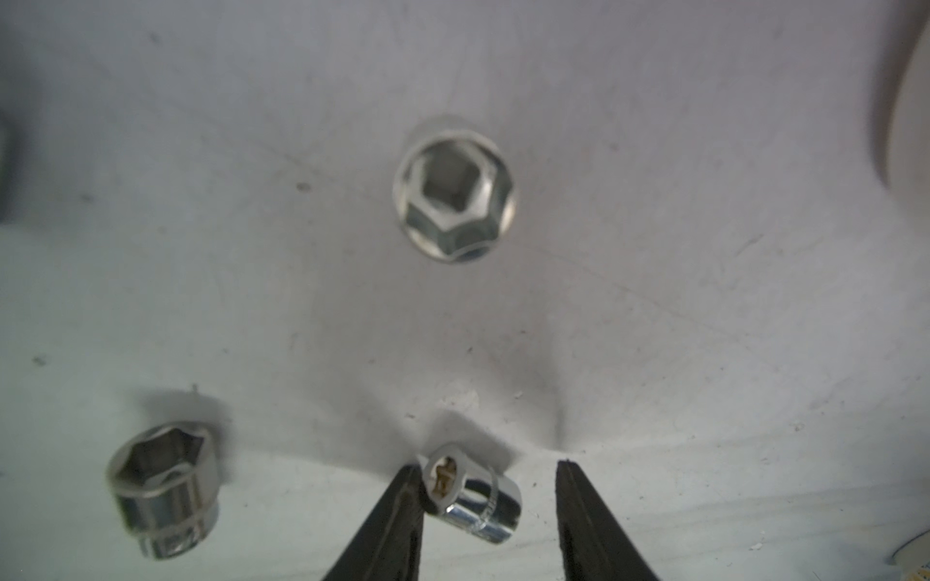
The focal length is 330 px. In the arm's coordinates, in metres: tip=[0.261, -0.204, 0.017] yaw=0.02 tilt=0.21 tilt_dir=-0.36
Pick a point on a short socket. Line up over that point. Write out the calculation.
Short socket: at (472, 495)
Going straight down, the gripper lands at: (477, 474)
Gap right in the image ≈ -0.003 m
Gap up in the image ≈ 0.005 m, after correcting for the viewing angle (in raw pixels, the point is below the landing spot)
Image right, in the arm's axes = (cos(yaw), sin(yaw)) = (cos(0.02), sin(0.02)) = (1.000, 0.020)
Image up, in the arm's axes = (-sin(yaw), cos(yaw)) = (-0.020, 1.000)
Move = gap right * image right + gap up * image up = -0.003 * (1.000, 0.020) + 0.005 * (-0.020, 1.000) = (-0.003, 0.005) m
New position = tip + move = (0.261, -0.204) + (-0.003, 0.005) = (0.258, -0.199) m
Distance to move = sqrt((-0.003)^2 + 0.005^2) = 0.006 m
Already lined up (within 0.02 m)? 0.006 < 0.02, so yes
